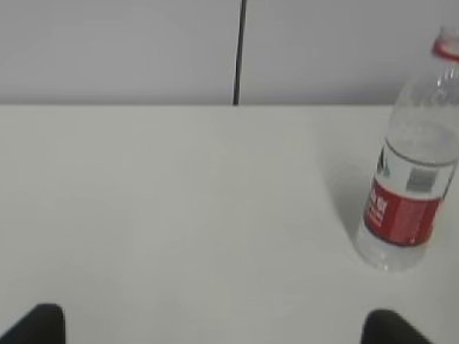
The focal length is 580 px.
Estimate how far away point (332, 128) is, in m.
0.72
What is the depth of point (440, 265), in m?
0.54
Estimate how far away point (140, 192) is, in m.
0.61
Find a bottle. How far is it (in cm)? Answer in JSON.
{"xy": [429, 121], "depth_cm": 45.4}
